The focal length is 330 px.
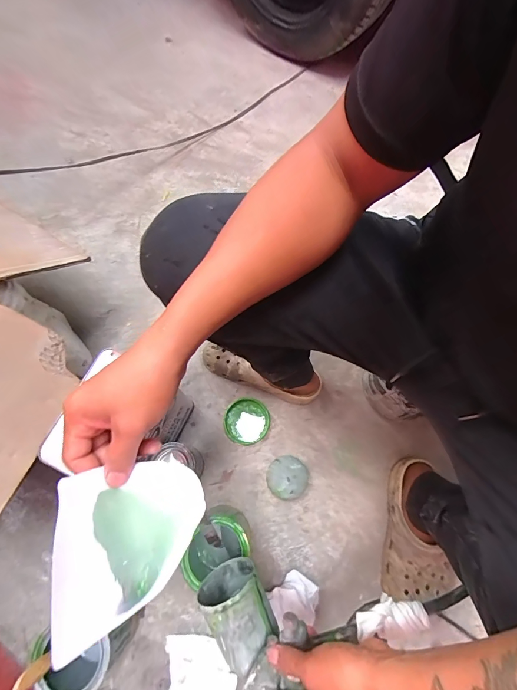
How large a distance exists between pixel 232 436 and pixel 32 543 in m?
0.41

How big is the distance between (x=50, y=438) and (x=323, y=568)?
50.9 centimetres

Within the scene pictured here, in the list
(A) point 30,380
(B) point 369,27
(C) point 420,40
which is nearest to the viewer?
(C) point 420,40

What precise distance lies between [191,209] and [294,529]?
0.58 metres

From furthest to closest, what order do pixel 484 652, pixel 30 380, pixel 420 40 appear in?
pixel 30 380 → pixel 484 652 → pixel 420 40

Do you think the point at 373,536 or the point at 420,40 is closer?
the point at 420,40

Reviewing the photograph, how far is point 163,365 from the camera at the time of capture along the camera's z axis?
0.874ft

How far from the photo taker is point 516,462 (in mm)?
308

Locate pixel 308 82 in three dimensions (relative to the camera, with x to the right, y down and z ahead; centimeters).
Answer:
(15.9, -82.4, 105.3)

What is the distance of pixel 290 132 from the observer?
0.99m

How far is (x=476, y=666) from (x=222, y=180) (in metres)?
0.98

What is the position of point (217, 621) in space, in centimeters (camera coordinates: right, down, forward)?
(-4.7, 31.8, 38.6)

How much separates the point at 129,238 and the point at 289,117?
0.62 m

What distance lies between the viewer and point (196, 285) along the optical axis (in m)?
0.28

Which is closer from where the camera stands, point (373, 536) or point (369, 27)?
point (373, 536)

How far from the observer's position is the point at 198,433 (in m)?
0.68

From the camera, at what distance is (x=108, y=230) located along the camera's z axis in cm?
81.8

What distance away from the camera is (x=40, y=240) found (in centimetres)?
53.6

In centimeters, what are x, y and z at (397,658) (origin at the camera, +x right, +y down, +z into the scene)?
(12.1, 27.1, 28.9)

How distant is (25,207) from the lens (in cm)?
83.9

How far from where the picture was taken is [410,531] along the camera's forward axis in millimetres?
565

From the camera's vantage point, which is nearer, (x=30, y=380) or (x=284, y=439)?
(x=30, y=380)

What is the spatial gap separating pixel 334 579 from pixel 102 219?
36.44 inches
